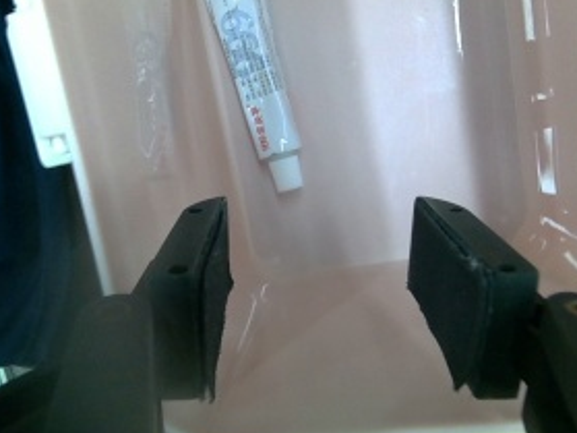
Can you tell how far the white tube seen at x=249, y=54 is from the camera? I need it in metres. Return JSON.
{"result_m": 0.215}
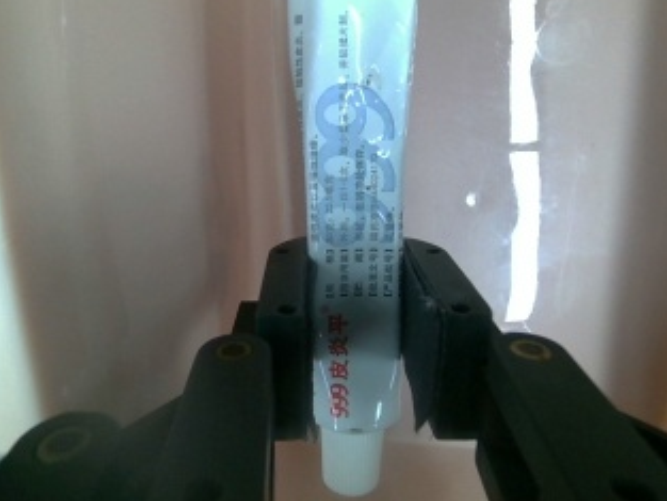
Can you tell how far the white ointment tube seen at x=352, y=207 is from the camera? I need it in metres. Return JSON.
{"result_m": 0.091}
